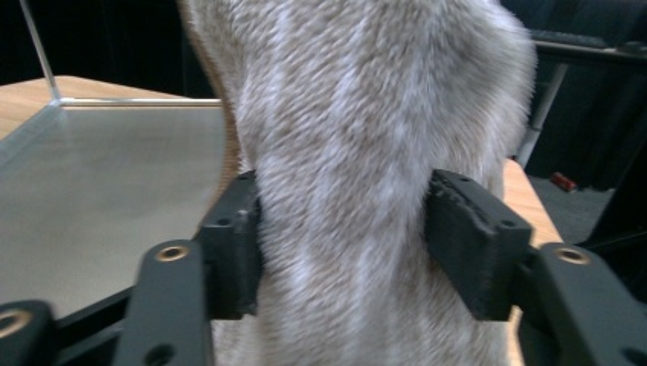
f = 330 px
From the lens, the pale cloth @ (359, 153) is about 8.6 centimetres away.
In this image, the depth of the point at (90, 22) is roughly 124.2 centimetres.
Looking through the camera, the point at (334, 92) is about 8.4 centimetres away.
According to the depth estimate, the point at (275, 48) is 8.4 centimetres from the camera.
